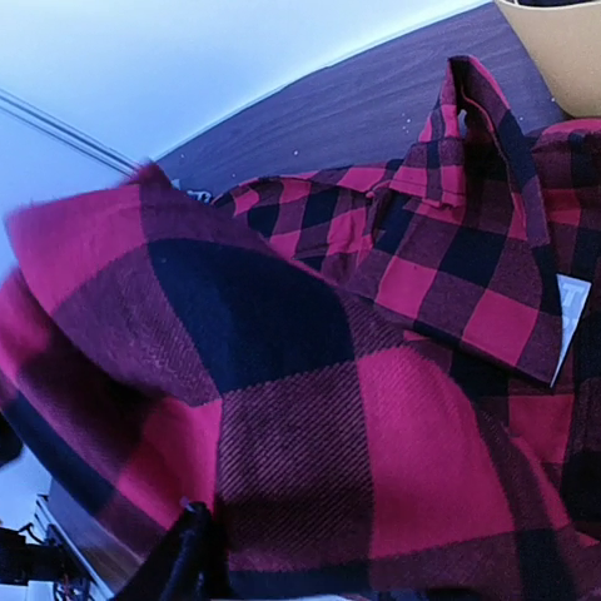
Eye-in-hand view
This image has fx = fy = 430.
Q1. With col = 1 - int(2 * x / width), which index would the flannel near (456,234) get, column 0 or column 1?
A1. column 0

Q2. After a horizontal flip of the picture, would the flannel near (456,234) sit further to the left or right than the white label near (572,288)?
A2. right

